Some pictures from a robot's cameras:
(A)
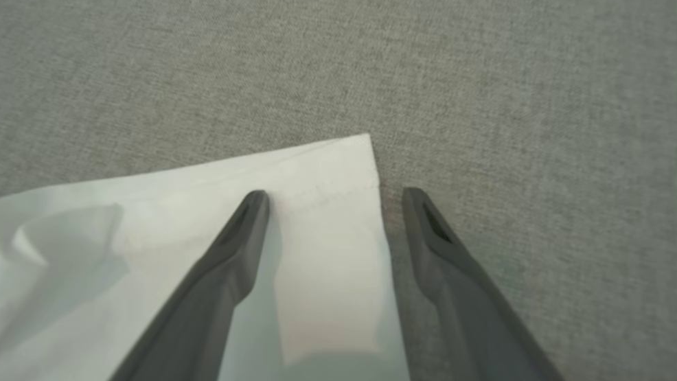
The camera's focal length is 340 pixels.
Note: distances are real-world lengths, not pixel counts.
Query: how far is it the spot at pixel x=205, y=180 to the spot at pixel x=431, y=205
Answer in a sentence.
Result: A straight line from the spot at pixel x=205, y=180 to the spot at pixel x=431, y=205 would be 2.8in long.
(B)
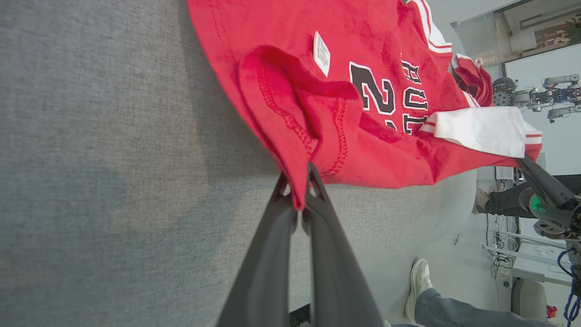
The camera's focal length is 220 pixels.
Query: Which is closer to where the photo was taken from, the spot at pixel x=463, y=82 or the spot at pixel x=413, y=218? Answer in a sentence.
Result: Checking the spot at pixel x=463, y=82 against the spot at pixel x=413, y=218, the one with less depth is the spot at pixel x=413, y=218.
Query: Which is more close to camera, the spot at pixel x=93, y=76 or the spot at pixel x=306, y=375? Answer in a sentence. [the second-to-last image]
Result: The nearer to the camera, of the spot at pixel x=93, y=76 and the spot at pixel x=306, y=375, is the spot at pixel x=306, y=375.
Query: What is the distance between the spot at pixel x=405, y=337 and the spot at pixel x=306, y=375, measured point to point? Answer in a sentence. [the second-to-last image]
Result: Going straight from the spot at pixel x=405, y=337 to the spot at pixel x=306, y=375 covers 1.1in.
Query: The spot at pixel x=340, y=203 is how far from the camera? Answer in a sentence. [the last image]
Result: The estimated depth of the spot at pixel x=340, y=203 from the camera is 7.9in.
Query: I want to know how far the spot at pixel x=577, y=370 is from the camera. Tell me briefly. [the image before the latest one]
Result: The spot at pixel x=577, y=370 is at a depth of 3.5in.
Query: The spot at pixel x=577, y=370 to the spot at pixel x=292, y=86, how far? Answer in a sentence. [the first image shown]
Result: A straight line from the spot at pixel x=577, y=370 to the spot at pixel x=292, y=86 would be 4.6in long.
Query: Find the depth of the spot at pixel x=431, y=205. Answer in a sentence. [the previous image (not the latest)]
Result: The distance from the camera to the spot at pixel x=431, y=205 is 3.7in.
